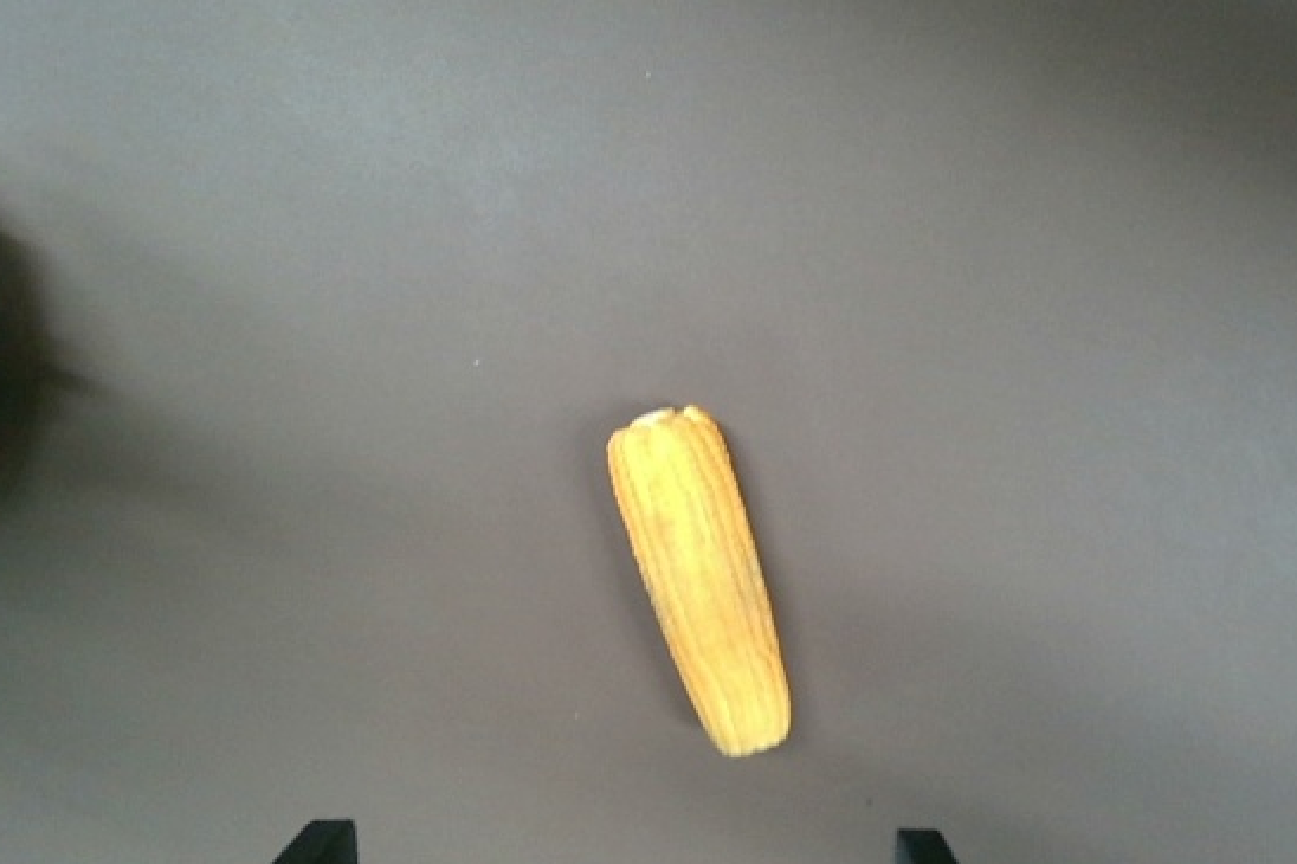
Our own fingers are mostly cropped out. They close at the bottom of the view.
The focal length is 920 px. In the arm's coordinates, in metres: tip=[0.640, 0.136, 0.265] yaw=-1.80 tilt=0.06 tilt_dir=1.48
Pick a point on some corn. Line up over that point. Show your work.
Corn: pixel (670, 462)
Where the gripper would land: (696, 589)
Gap right in the image ≈ -0.010 m
Gap up in the image ≈ 0.053 m
Image right, in the arm's axes = (cos(yaw), sin(yaw)) = (cos(-1.80), sin(-1.80)) = (-0.227, -0.974)
Image up, in the arm's axes = (-sin(yaw), cos(yaw)) = (0.974, -0.227)
Move = gap right × image right + gap up × image up = -0.010 × (-0.227, -0.974) + 0.053 × (0.974, -0.227) = (0.054, -0.002) m
Target = tip + move = (0.640, 0.136) + (0.054, -0.002) = (0.694, 0.134) m
Length of the move = √(0.054² + (-0.002)²) = 0.054 m
Lined up before the move (within 0.02 m)? 0.054 ≥ 0.02, so no
